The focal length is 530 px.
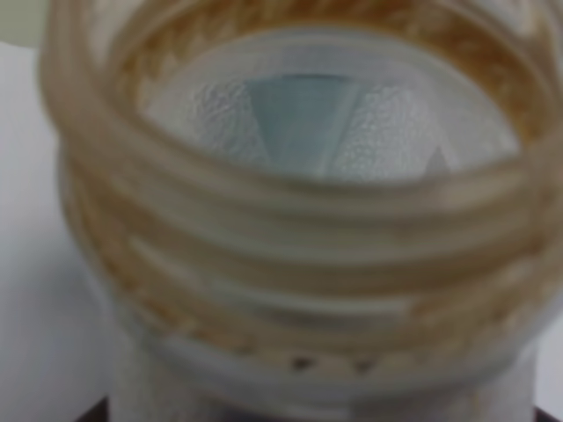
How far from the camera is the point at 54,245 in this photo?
20.0 centimetres

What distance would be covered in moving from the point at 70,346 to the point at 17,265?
3.8 centimetres

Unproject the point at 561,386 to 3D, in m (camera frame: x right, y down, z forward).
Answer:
(0.102, 0.062, 0.194)

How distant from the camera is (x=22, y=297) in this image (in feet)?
0.619

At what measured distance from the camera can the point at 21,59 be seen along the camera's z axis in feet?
0.770

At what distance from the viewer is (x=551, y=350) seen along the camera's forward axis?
0.660 feet

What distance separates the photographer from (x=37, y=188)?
0.210 metres

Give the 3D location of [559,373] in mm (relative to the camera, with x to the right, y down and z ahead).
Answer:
(103, 58, 196)

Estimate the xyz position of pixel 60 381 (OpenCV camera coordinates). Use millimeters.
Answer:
(-72, 55, 176)

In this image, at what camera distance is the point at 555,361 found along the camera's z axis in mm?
198

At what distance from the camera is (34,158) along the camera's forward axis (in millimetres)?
216

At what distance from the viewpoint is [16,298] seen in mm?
188

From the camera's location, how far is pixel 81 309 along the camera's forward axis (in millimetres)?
190
